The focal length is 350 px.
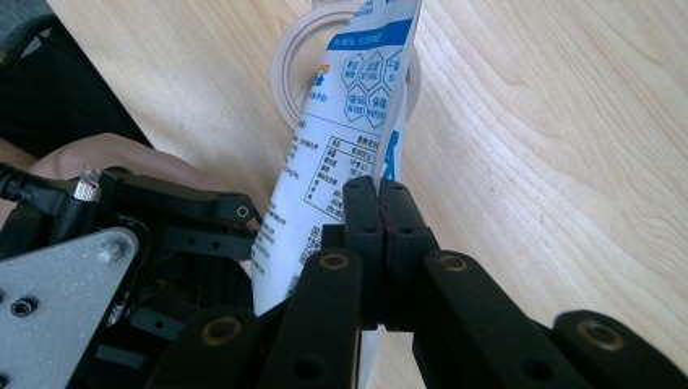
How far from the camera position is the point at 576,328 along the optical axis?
0.187 ft

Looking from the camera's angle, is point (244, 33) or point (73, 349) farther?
point (244, 33)

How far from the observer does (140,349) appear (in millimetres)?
134

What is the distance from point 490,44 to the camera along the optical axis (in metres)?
0.28

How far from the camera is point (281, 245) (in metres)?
0.16

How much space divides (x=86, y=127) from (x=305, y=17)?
249 millimetres

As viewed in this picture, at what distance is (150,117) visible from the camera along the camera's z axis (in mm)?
279

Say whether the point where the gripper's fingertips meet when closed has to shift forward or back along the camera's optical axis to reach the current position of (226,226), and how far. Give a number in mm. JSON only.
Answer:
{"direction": "forward", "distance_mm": 59}

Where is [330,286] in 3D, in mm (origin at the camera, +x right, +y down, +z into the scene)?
(-2, 17, 66)

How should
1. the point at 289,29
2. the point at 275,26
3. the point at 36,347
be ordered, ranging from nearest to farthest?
the point at 36,347 → the point at 289,29 → the point at 275,26

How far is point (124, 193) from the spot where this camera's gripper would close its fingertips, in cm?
11.2

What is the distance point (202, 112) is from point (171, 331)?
195 mm

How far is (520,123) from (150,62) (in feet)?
0.98

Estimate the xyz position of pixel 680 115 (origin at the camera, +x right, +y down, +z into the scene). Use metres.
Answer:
(0.270, -0.063, 0.281)

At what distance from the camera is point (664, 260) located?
0.931 feet

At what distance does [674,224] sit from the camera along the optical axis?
28.3cm

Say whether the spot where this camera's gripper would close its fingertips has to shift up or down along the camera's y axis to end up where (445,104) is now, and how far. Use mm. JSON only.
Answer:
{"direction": "up", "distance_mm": 78}

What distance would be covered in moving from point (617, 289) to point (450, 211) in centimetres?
15.1

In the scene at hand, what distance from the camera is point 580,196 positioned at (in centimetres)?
28.2

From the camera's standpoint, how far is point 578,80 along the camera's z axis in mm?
280

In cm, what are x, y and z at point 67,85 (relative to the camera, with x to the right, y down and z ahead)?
(-24.4, -9.7, 30.9)

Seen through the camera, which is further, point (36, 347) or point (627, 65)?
point (627, 65)

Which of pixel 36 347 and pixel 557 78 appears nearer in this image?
pixel 36 347

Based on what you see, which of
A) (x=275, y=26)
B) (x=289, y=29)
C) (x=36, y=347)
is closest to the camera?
(x=36, y=347)

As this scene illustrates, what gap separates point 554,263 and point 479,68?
168 millimetres

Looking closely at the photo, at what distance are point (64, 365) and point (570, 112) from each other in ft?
1.11

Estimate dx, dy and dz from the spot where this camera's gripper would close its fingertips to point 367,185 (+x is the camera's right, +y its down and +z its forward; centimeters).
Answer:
(-0.1, -0.9, 0.3)
